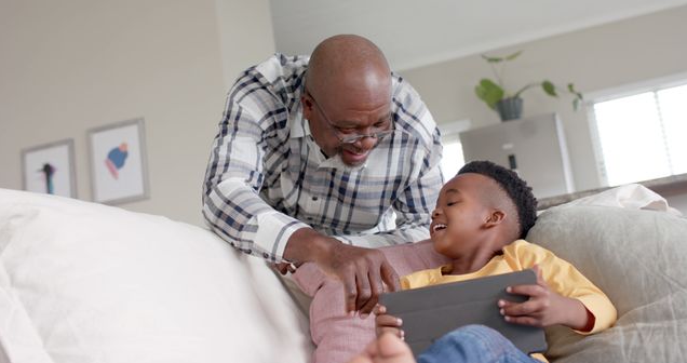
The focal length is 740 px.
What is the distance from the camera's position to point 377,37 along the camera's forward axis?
620cm

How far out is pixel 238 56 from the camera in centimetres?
386

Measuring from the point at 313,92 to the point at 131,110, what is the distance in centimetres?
254

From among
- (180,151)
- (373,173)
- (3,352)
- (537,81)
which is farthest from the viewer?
(537,81)

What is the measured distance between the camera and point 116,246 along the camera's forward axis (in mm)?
995

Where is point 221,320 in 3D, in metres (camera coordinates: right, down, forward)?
(-0.18, 0.20, 1.08)

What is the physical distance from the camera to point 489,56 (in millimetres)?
6633

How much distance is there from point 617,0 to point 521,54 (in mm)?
915

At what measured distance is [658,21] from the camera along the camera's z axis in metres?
6.20

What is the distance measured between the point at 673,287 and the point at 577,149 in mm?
5378

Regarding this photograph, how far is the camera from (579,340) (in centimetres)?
120

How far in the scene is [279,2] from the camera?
17.2ft

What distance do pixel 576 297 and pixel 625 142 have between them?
544 centimetres

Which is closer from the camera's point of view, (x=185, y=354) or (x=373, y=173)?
(x=185, y=354)

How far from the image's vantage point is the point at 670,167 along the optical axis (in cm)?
611

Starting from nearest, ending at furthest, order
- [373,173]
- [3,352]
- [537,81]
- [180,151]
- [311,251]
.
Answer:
[3,352] < [311,251] < [373,173] < [180,151] < [537,81]

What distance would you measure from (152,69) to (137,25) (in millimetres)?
268

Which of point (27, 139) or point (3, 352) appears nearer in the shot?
point (3, 352)

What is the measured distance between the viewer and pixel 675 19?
616 cm

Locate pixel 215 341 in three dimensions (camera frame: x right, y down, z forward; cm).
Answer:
(-18, 22, 102)

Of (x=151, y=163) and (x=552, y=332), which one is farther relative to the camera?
(x=151, y=163)

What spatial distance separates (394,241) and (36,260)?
881mm

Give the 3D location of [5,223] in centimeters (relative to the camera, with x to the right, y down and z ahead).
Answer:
(-41, 5, 91)
